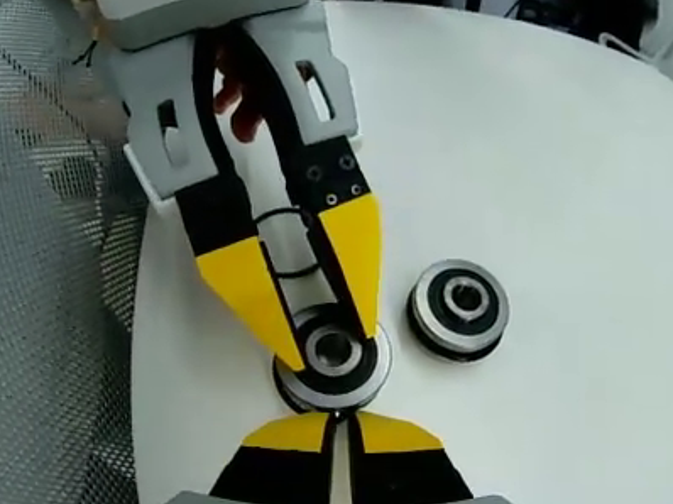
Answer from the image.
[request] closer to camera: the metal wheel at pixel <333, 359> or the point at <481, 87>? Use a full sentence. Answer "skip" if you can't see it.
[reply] In this photo, of the metal wheel at pixel <333, 359> and the point at <481, 87>, the one closer to the camera is the metal wheel at pixel <333, 359>.
